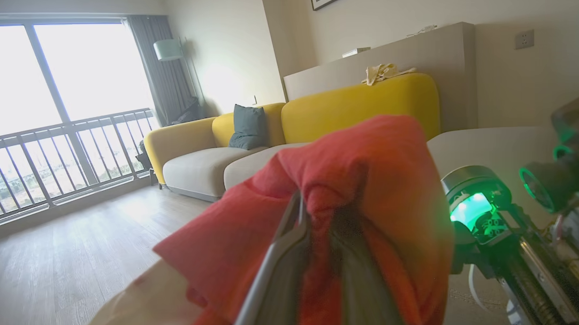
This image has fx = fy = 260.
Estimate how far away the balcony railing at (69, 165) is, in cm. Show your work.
Physical size ≈ 72.8 cm
Edge pixels: (61, 124), (76, 195)
Size in the image = √((76 − 61)² + (195 − 124)²) = 73 px
Distance = focal length × physical size ÷ size in the image = 260 × 72.8 ÷ 73 = 259.3 cm
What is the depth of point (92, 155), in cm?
269.3
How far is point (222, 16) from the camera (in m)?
2.459
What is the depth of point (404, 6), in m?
1.660
